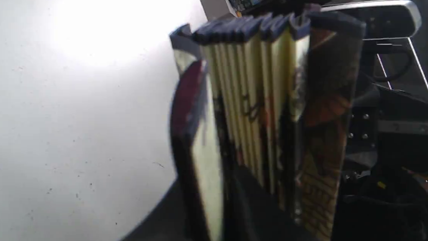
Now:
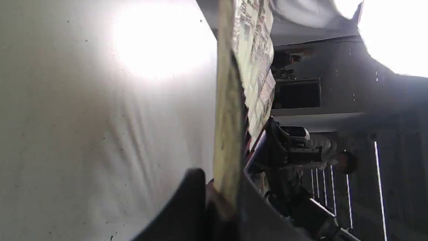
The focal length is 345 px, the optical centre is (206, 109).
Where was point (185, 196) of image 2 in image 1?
on the gripper
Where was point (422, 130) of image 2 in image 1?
out of view
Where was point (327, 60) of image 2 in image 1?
out of view
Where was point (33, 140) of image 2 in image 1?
out of view
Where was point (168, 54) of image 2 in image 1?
[120, 23]
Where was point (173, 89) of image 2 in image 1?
[144, 64]
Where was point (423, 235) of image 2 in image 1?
out of view
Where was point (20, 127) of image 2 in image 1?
out of view
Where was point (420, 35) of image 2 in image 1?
out of view
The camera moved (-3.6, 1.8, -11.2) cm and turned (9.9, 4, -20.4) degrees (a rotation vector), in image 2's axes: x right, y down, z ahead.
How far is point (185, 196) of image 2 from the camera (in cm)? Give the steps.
Match in image 1: it moves with the camera, so can't triangulate
Depth ~ 9.4 cm
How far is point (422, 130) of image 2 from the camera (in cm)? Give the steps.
Match in image 1: out of view, so can't triangulate
Depth ~ 470.7 cm
